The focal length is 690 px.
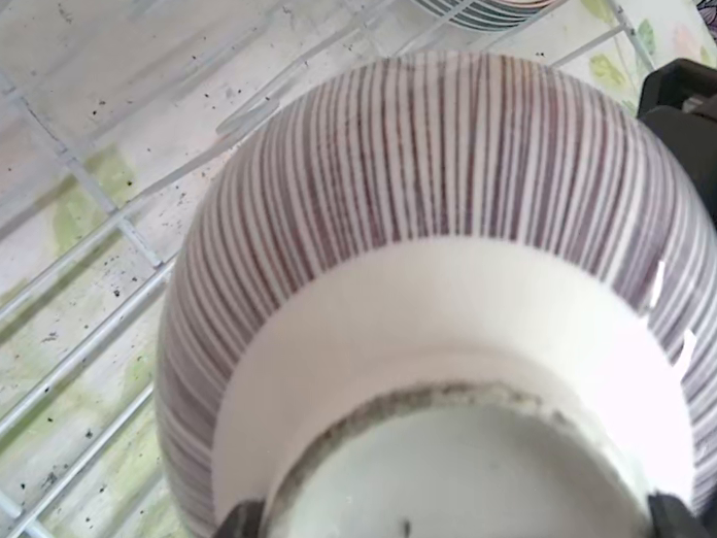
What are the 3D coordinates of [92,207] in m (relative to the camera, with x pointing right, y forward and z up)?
(-0.101, 0.287, 0.025)

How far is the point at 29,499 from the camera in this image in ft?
0.891

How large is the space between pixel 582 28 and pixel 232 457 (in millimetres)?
449

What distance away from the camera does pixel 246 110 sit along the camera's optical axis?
0.323 meters

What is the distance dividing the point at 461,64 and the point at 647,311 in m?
0.047

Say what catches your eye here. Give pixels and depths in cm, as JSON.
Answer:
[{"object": "bowl", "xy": [457, 215], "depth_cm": 9.8}]

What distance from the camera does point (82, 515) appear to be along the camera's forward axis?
0.279 meters

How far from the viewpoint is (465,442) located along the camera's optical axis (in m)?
0.088

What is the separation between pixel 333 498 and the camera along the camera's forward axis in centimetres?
9.2

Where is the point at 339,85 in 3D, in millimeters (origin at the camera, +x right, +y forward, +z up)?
(-3, 116, 29)

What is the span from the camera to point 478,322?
0.093 meters

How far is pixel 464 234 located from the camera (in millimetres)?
97

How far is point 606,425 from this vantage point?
9.2 cm

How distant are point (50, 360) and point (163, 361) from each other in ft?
0.563

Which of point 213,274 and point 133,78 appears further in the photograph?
point 133,78

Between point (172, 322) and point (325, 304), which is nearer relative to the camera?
point (325, 304)

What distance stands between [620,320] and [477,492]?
0.029m
